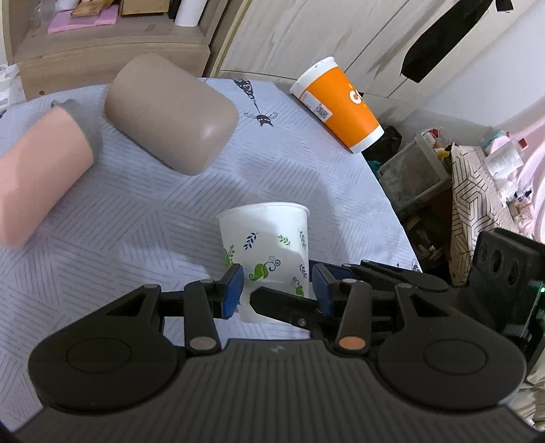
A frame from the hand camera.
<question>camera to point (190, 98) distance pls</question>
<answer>about 6.8 inches</answer>
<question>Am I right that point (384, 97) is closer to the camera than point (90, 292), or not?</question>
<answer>no</answer>
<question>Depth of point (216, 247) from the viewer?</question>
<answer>about 8.2 inches</answer>
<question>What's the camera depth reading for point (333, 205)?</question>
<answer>about 11.7 inches</answer>
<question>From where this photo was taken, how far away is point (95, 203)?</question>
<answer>about 6.7 inches</answer>
